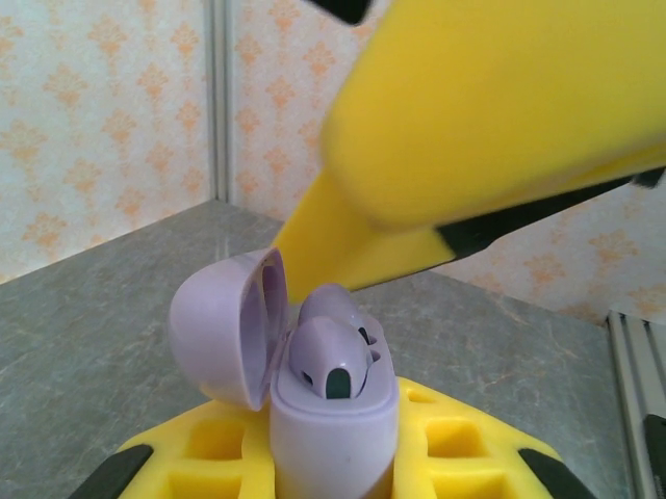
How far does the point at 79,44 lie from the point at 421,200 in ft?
2.165

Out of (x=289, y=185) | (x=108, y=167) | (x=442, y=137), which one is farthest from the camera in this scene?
(x=289, y=185)

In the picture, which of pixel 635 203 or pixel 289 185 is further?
pixel 289 185

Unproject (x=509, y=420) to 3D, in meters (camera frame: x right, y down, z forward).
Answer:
(0.181, 0.170, 0.405)

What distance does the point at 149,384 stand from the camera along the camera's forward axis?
0.399m

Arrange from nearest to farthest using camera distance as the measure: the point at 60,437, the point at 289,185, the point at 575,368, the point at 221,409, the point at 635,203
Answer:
the point at 221,409 < the point at 60,437 < the point at 575,368 < the point at 635,203 < the point at 289,185

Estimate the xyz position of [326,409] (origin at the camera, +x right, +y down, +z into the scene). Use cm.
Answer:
(0.0, 2.2, 5.6)

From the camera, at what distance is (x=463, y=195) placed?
0.042 m

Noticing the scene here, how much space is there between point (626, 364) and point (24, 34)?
829 mm

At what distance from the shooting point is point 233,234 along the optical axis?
27.45 inches

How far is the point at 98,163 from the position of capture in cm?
61.4

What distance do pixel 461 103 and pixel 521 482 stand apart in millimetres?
49

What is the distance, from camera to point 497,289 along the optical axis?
0.672m

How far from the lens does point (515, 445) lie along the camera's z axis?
0.199 ft

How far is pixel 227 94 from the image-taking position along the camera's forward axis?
75.9cm

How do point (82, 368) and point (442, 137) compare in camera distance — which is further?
point (82, 368)

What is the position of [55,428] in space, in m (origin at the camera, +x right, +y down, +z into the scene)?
(-0.232, 0.152, 0.346)

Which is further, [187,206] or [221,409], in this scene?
[187,206]

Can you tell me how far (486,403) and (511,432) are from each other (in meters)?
0.404

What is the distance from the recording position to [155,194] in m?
0.726

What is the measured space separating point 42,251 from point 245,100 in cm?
42.2

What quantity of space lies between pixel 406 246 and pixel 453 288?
0.512 meters

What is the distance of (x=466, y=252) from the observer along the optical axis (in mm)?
143
